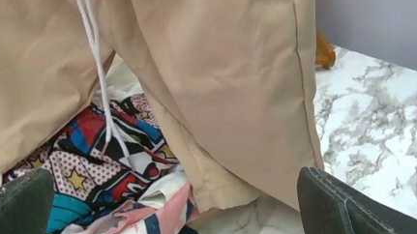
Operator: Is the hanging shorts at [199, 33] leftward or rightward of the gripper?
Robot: To bring the tool in line with the hanging shorts at [199, 33], nudge it right.
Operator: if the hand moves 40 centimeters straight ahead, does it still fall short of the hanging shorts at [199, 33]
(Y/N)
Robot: N
